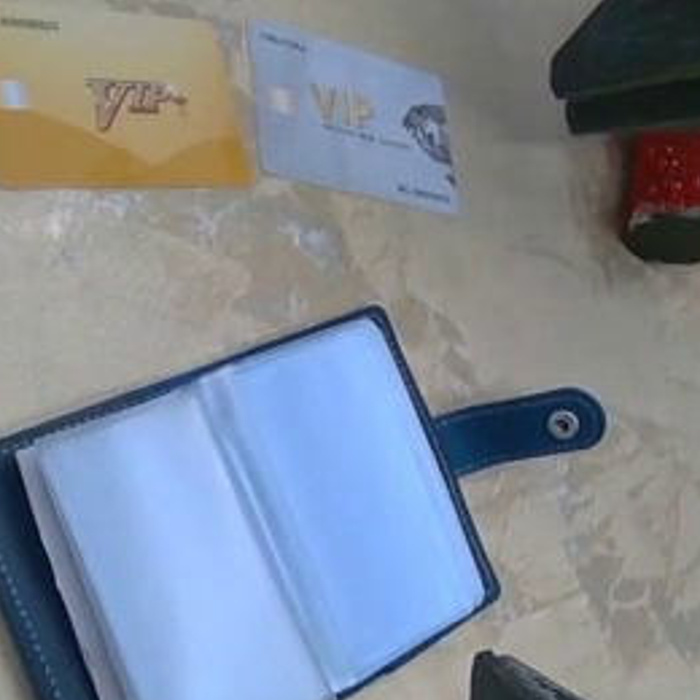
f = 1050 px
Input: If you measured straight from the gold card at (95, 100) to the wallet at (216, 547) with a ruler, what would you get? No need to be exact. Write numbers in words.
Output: thirteen centimetres
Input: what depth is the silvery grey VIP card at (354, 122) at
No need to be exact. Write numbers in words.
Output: thirty-five centimetres
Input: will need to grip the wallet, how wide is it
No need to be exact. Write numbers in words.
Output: ten centimetres
